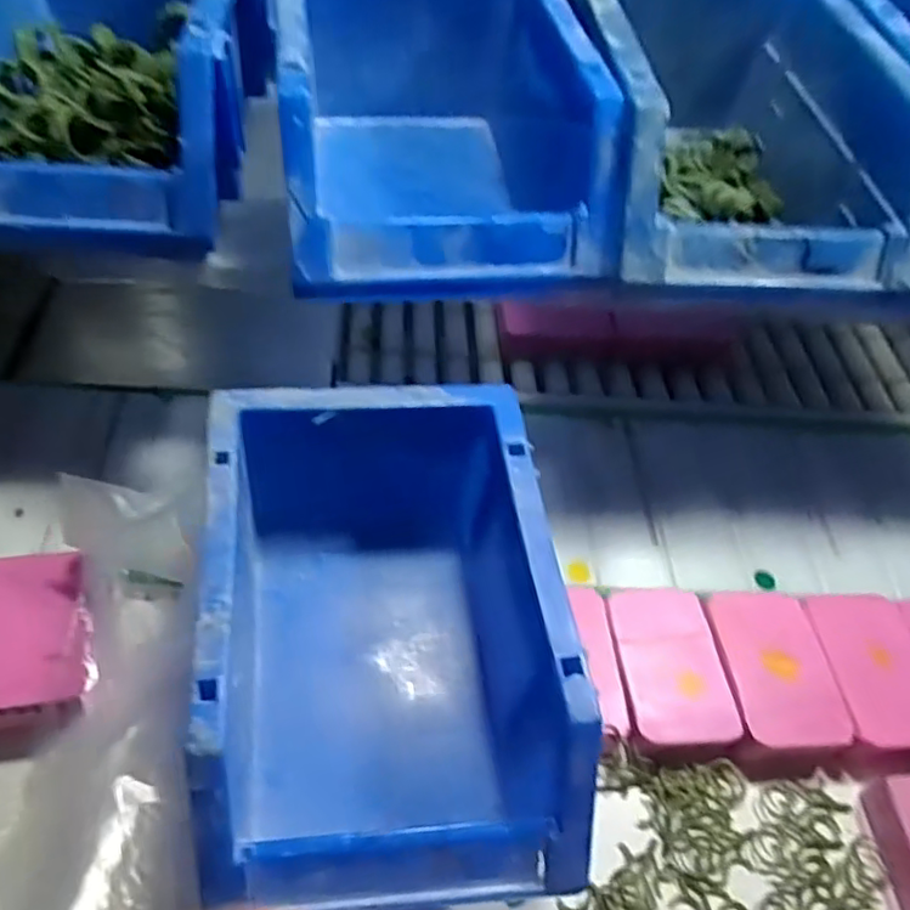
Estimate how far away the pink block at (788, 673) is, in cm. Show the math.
Edge pixels: (751, 593), (808, 755)
True size ≈ 7.7 cm
Apparent size = √((808 - 751)² + (755 - 593)²) = 172 px
Focal length ≈ 710 px
Distance = focal length × true size / apparent size = 710 × 7.7 / 172 = 31.8 cm
